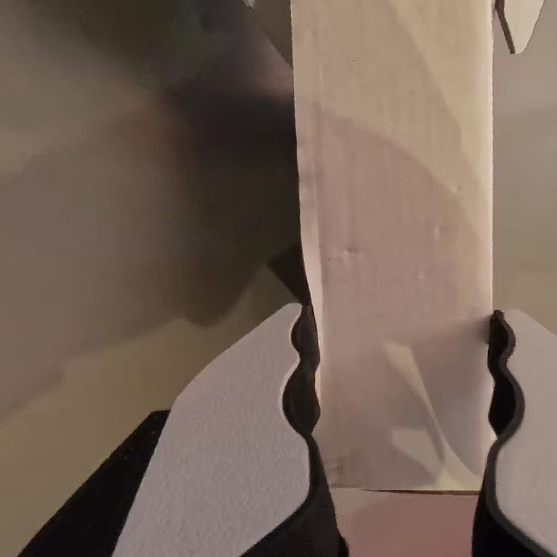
Prompt: Where along the depth axis is the grey table at (534, 167), counting from the camera (inches)? A rough figure will do. Reply in plain English.
Response: Depth: 11 inches.

Prompt: Where along the depth axis is the box at (388, 156), counting from the camera (inches)? A rough figure will do. Reply in plain English.
Response: Depth: 5 inches.

Prompt: Where along the depth axis is pixel (508, 285), counting from the camera (inches)? A rough figure will do. Reply in plain English.
Response: Depth: 11 inches.

Prompt: Where along the depth axis is pixel (87, 454), counting from the camera (inches)? A rough figure will do. Reply in plain English.
Response: Depth: 8 inches.

Prompt: Where along the depth axis is pixel (502, 99), counting from the camera (inches)? A rough figure will do. Reply in plain English.
Response: Depth: 11 inches.

Prompt: Where along the depth axis is pixel (483, 220), counting from the camera (inches)? A rough figure will do. Reply in plain English.
Response: Depth: 5 inches.

Prompt: Give me the direct distance from the box at (388, 156) to pixel (502, 99). [inches] A rough figure will do. Reply in plain English.
Response: Around 7 inches.

